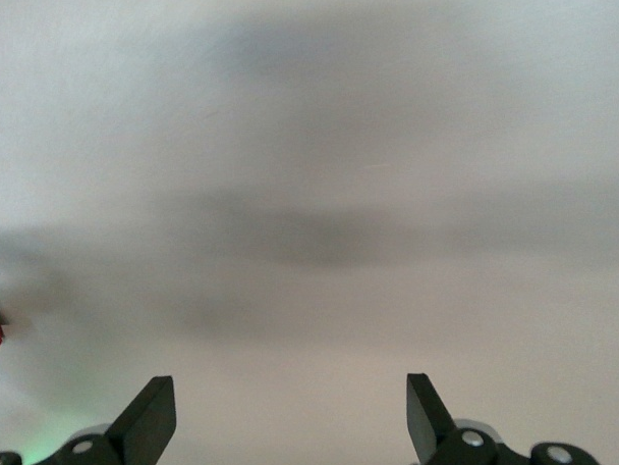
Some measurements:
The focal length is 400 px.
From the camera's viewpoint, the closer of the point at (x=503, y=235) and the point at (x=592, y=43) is the point at (x=592, y=43).
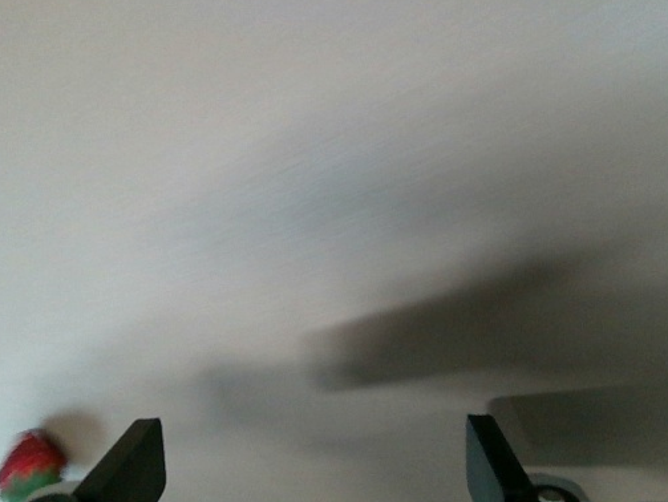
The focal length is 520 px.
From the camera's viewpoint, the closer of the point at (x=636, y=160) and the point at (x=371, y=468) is the point at (x=636, y=160).
